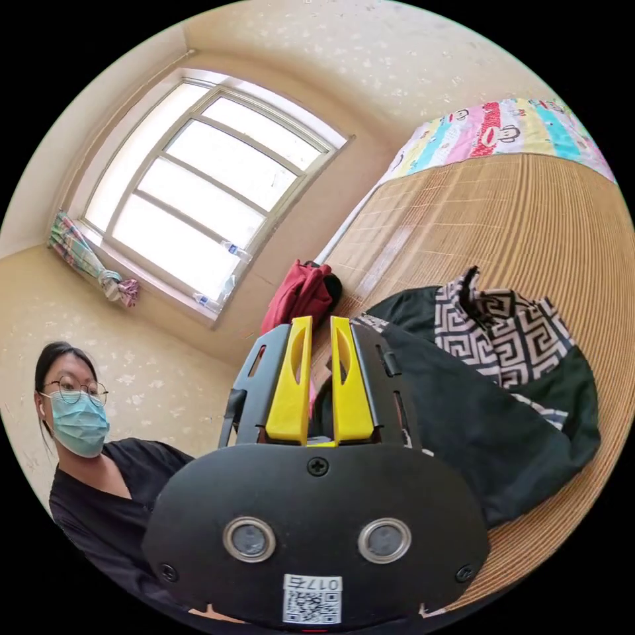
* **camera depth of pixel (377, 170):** 3.8 ft
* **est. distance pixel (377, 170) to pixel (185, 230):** 5.5 ft
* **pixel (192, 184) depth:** 3.5 ft
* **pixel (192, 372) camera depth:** 3.9 ft
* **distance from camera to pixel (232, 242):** 4.4 ft
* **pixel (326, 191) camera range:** 3.9 ft
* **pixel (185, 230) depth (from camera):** 4.0 ft
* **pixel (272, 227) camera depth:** 4.1 ft
